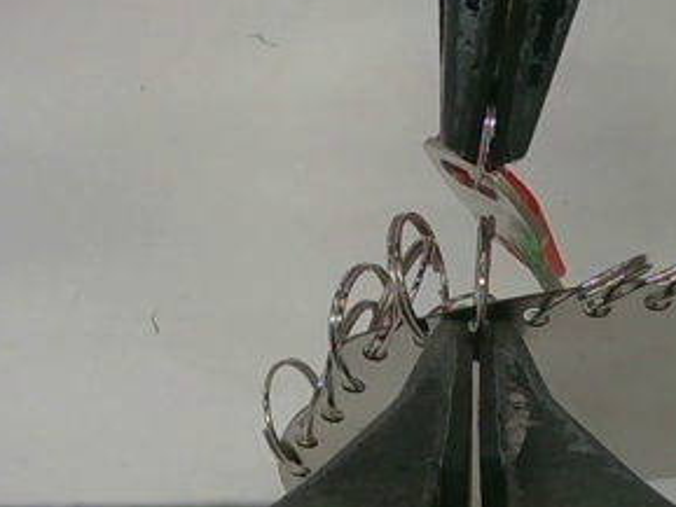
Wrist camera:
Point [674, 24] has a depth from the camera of 31.1 centimetres.
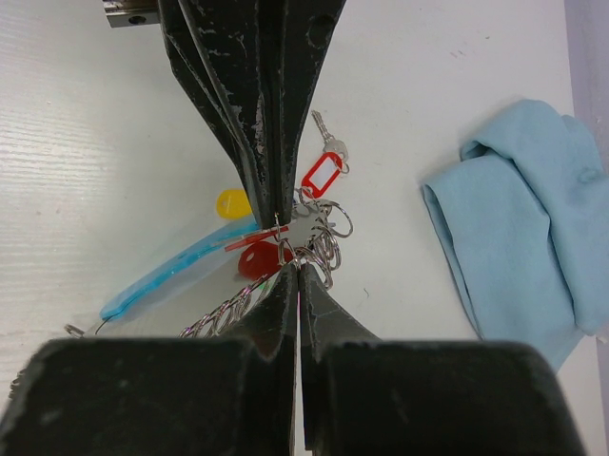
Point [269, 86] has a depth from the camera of 11.3 centimetres.
